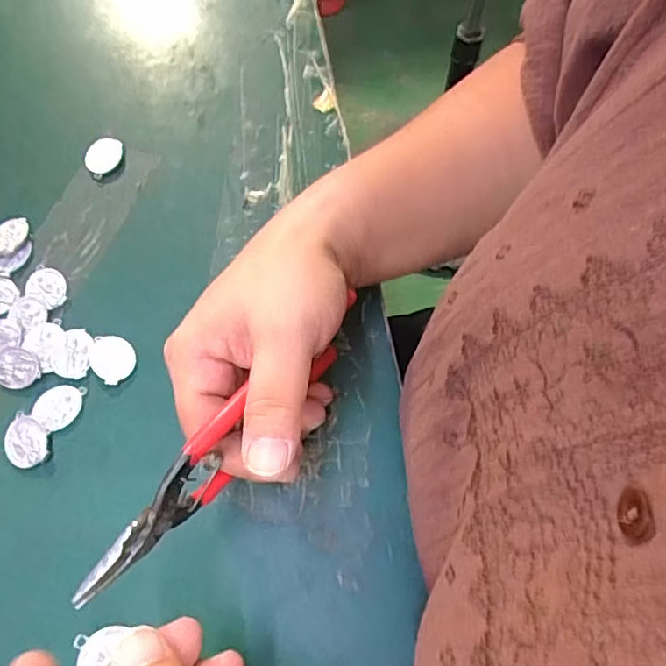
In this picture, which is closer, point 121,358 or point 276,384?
point 276,384

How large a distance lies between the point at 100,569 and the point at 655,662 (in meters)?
0.164

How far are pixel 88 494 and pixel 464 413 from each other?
181mm

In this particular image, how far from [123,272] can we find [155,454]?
106 mm

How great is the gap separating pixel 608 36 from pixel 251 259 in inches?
6.40

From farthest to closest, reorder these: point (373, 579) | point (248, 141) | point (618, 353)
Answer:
point (248, 141)
point (373, 579)
point (618, 353)

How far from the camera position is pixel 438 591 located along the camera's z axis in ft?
0.696

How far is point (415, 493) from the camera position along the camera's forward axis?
25.2 centimetres

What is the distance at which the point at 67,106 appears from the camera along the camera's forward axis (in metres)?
0.369

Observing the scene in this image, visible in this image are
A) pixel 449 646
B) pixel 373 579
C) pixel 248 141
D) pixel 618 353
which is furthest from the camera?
pixel 248 141

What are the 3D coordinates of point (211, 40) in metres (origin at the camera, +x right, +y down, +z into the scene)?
(-0.081, -0.194, 0.386)

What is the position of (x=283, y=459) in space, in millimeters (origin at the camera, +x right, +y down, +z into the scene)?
(-18, 45, 208)

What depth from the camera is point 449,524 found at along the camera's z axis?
0.241 metres

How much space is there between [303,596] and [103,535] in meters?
0.096

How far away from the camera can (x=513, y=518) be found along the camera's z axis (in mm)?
187

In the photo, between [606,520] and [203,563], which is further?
[203,563]

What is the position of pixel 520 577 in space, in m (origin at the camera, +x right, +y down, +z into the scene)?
(0.058, 0.075, 0.180)

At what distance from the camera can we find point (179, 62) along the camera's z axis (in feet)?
1.253

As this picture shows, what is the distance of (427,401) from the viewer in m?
0.245

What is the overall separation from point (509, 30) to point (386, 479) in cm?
159.2

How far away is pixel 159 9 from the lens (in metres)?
0.402

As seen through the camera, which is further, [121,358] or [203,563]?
[121,358]

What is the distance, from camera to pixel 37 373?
29.8 centimetres
